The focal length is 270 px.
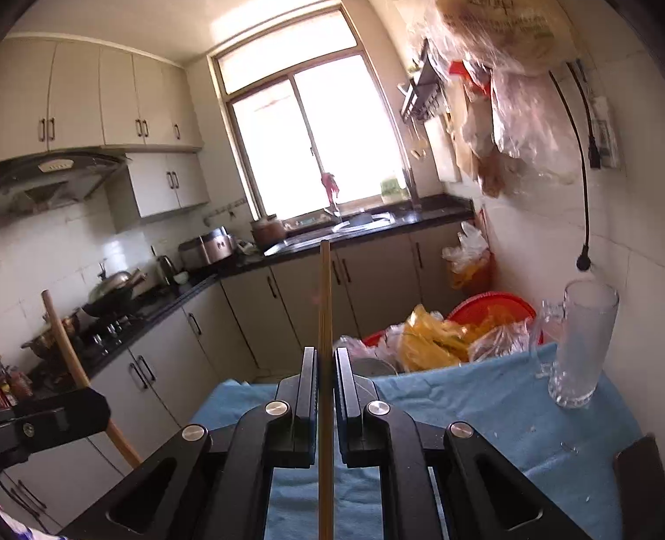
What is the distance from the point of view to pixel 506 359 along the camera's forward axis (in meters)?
0.351

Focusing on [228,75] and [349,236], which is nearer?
[349,236]

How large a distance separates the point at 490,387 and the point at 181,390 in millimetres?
1215

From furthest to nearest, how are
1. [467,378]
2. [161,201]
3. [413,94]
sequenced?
[161,201] > [413,94] > [467,378]

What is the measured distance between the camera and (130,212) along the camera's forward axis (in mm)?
1229

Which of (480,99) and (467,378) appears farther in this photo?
(480,99)

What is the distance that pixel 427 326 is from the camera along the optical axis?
682 millimetres

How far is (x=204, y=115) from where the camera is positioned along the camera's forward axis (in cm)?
170.3

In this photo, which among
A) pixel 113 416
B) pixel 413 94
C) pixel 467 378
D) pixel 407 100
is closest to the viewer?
pixel 467 378

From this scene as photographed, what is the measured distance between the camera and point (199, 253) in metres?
1.442

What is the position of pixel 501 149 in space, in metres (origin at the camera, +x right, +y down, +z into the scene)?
(0.351, -0.254, 0.433)

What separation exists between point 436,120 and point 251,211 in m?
1.408

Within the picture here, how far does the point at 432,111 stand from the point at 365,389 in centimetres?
150.1

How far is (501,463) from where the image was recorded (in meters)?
0.047

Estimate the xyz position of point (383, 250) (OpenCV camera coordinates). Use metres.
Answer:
(0.246, -0.097, 1.282)

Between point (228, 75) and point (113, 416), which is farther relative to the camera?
point (228, 75)

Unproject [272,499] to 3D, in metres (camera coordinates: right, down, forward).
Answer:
(-0.070, 0.277, 0.230)

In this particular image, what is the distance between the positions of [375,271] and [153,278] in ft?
4.815

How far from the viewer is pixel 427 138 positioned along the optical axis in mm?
1429

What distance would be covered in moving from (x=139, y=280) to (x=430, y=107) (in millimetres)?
1692

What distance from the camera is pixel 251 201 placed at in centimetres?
192.7

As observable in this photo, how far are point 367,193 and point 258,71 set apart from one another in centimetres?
133.9

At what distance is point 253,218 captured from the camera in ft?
6.315
